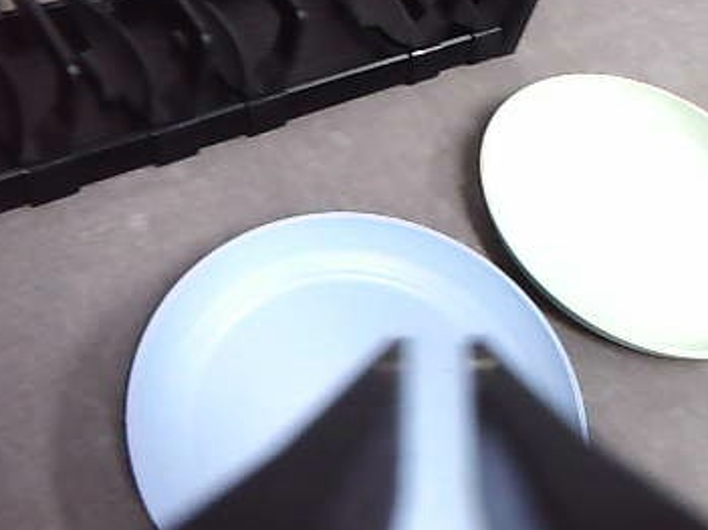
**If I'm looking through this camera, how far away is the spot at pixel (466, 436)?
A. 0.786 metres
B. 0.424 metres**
B

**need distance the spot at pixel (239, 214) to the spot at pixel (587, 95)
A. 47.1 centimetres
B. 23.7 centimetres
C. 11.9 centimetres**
B

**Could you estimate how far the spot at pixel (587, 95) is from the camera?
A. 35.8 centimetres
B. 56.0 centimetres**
B

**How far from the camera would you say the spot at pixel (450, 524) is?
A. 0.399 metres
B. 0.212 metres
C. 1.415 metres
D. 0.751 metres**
A

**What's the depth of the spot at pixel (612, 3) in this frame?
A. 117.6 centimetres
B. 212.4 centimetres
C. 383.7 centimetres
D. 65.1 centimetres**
D

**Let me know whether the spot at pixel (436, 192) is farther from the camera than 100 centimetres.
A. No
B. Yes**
A

